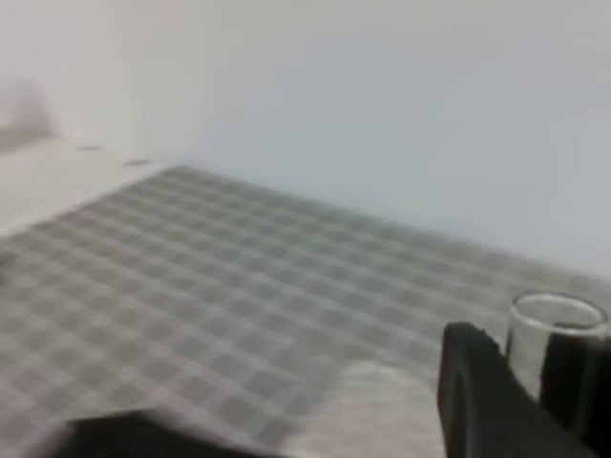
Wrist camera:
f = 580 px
At what distance from the camera does point x=197, y=32 appear?
Somewhere near 87.2 centimetres.
At what distance from the camera does point x=381, y=102 appear?
Somewhere near 74.0 centimetres.
At what distance from the camera does point x=61, y=32 appear?
Somewhere near 107.1 centimetres.
At what distance from the camera does point x=370, y=78 appear?
Somewhere near 73.4 centimetres.
At what distance from the camera does point x=431, y=27 appear?
Somewhere near 66.1 centimetres.
At what distance from the camera does point x=57, y=411 appear?
Somewhere near 50.5 centimetres.
